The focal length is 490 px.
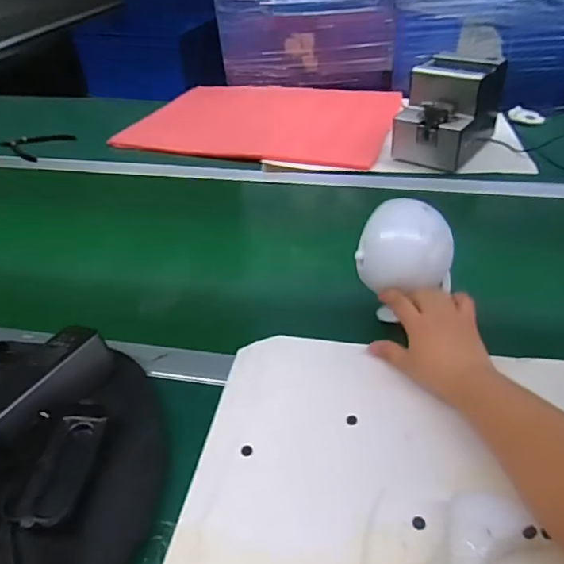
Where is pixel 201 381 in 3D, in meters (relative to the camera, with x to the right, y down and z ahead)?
(-0.083, 0.104, 0.507)

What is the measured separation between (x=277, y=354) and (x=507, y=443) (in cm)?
24.0

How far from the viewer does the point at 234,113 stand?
3.673 feet

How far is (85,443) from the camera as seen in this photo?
44.4 centimetres

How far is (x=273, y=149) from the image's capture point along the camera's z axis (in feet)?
3.402

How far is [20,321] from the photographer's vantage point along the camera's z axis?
1176mm

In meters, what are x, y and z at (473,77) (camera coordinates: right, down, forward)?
(0.312, -0.331, 0.788)

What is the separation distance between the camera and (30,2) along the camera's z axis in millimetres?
2328

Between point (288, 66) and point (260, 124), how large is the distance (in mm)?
228

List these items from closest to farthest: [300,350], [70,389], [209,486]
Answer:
1. [209,486]
2. [70,389]
3. [300,350]

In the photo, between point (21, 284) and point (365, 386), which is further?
point (21, 284)

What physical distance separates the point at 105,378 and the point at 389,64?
3.343 feet

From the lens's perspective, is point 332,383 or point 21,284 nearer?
point 332,383

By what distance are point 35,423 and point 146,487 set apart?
0.390 feet

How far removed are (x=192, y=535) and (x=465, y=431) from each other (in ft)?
0.798

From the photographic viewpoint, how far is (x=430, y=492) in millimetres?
397

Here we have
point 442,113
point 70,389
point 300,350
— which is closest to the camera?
point 70,389

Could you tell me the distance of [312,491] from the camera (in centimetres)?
41.8

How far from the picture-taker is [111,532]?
385 millimetres

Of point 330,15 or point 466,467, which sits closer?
point 466,467

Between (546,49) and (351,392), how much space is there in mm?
1033

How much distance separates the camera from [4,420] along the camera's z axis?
1.391 ft

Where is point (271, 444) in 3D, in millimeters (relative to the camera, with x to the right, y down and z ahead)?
(-9, 151, 449)
